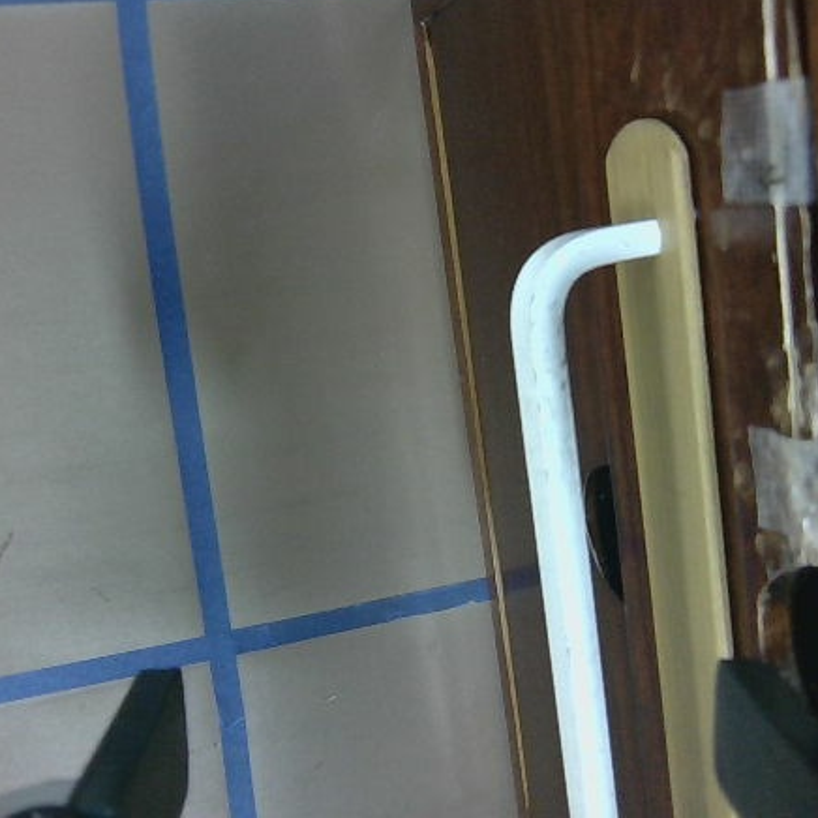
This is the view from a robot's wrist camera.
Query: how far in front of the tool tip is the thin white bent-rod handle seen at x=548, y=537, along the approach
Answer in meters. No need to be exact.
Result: 0.03 m
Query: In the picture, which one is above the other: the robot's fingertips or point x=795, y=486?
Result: Point x=795, y=486
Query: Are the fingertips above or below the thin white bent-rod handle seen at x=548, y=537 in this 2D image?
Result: Below
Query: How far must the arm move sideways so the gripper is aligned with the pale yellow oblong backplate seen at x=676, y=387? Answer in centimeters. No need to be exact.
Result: Right: 5 cm
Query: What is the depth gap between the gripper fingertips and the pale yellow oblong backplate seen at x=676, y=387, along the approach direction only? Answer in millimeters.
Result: 34 mm
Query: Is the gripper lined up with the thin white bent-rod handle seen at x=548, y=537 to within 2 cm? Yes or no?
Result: No
